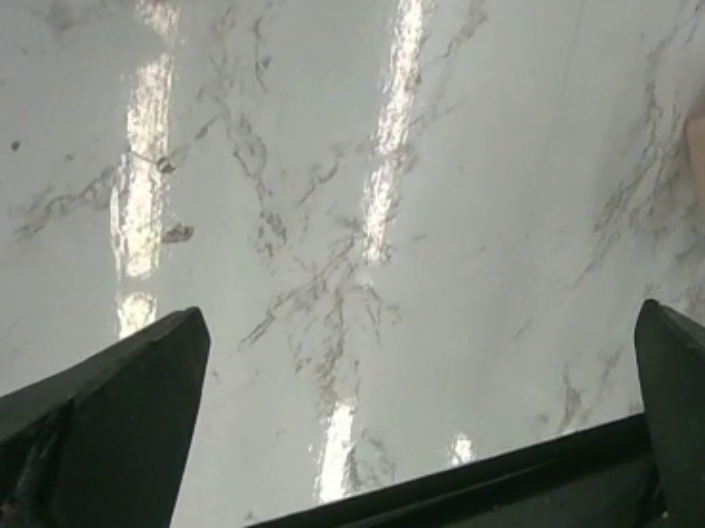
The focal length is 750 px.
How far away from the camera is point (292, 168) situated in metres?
0.274

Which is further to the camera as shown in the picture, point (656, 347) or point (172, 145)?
point (172, 145)

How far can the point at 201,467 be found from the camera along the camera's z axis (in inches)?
12.18

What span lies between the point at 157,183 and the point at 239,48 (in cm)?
5.2

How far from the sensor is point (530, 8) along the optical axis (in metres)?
0.298

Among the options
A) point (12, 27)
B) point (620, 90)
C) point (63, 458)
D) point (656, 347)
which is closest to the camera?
point (63, 458)

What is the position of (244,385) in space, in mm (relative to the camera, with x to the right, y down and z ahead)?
(-42, 48, 304)

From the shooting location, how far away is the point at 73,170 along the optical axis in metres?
0.236

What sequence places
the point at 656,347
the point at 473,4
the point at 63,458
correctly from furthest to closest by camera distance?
the point at 473,4 > the point at 656,347 > the point at 63,458

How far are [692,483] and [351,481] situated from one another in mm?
257

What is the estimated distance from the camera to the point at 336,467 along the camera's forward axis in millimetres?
349

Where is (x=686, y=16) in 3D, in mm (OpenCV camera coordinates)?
(164, -122, 347)

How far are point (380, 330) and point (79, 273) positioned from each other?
0.129 meters

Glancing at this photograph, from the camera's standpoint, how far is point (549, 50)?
0.312 m

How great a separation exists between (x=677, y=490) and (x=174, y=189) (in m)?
0.186

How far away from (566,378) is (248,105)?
0.827ft

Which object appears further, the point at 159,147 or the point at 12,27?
the point at 159,147

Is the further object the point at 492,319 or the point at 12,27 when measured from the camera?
the point at 492,319

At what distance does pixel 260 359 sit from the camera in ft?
0.989

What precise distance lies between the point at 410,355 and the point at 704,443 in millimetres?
236

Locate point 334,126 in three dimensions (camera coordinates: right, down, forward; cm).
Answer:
(-0.6, -5.1, 27.5)

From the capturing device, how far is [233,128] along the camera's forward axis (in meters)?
0.257

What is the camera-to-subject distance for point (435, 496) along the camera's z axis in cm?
40.3
